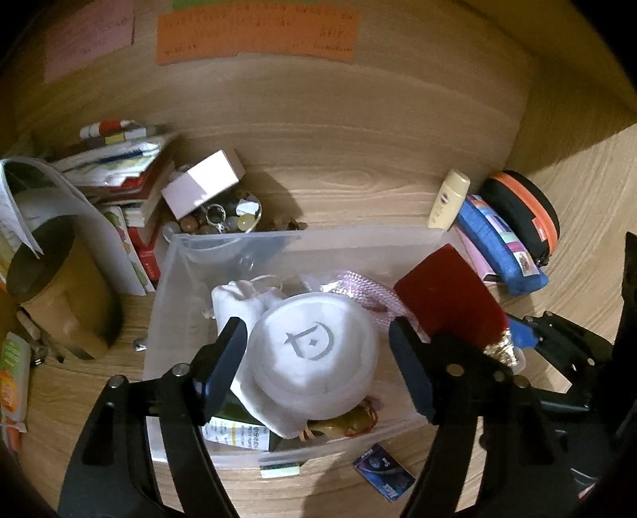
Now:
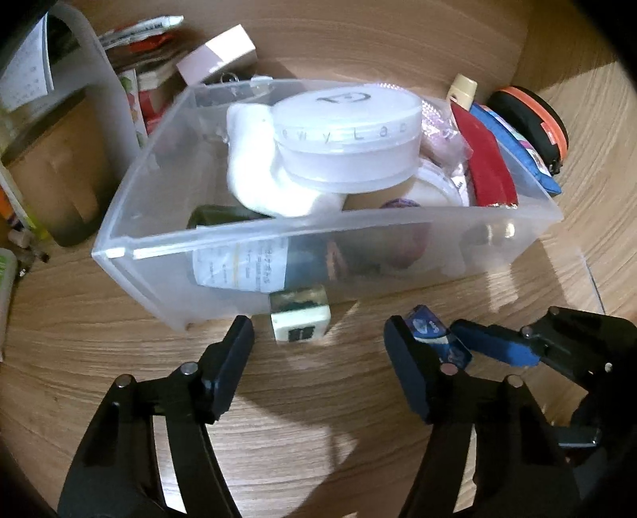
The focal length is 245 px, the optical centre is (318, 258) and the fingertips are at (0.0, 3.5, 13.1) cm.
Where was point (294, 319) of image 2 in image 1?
[276, 471]
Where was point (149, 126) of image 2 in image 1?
[142, 258]
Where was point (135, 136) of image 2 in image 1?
[130, 265]
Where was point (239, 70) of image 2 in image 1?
[225, 194]
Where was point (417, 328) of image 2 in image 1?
[371, 463]
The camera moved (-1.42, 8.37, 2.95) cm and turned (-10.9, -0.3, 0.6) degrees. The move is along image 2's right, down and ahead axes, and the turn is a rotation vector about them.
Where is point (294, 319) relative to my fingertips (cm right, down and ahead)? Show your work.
In image 1: (276, 471)
Lens distortion: too large to triangulate
Depth ≈ 9.7 cm
Right of the camera = (x - centre x) * depth / focal length = (294 - 318) * 9.7 / 245 = -1.0 cm
Down from the camera = (y - centre y) * depth / focal length = (319 - 258) * 9.7 / 245 = 2.4 cm
From the fingertips = (right, down, depth) - fingertips = (-1.0, 2.4, 9.7) - (0.0, 3.5, 13.1) = (-1.0, -1.1, -3.4) cm
Would the fingertips close on that exact spot? no
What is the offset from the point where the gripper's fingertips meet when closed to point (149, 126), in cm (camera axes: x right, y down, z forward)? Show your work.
In image 1: (142, 258)
Lens distortion: too large to triangulate
Depth ≈ 15.7 cm
Right of the camera ≈ -15.1 cm
Down from the camera ≈ -11.8 cm
From the fingertips = (right, down, depth) - fingertips = (-15.1, -11.8, 15.7) - (0.0, 3.5, 13.1) = (-15.1, -15.3, 2.6) cm
Would the fingertips close on that exact spot? no
